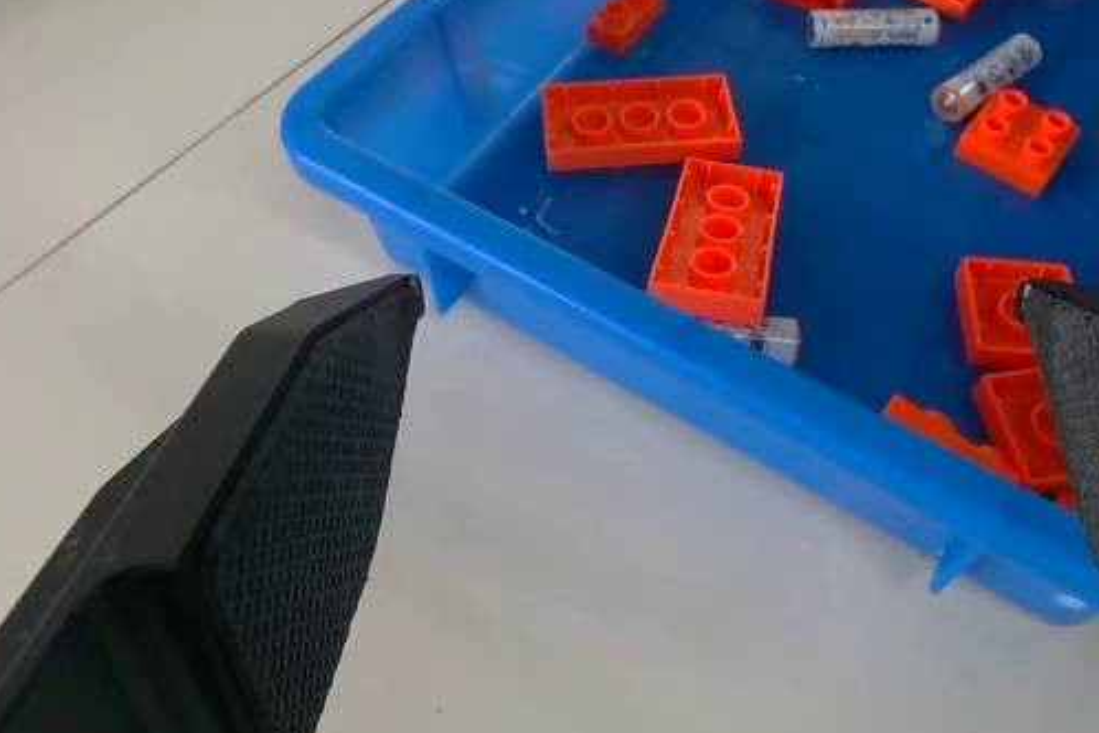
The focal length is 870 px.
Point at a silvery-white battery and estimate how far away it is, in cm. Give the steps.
Location: (841, 27)
Endpoints: (811, 28), (939, 28)
Apparent span = 939 - 811 = 128 px
True span: about 4.4 cm
Depth = focal length * true span / apparent span = 870 * 4.4 / 128 = 29.9 cm
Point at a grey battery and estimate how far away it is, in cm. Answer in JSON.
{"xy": [1018, 58], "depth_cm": 28.4}
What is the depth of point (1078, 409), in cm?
8.9
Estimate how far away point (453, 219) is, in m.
0.18
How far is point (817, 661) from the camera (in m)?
0.19
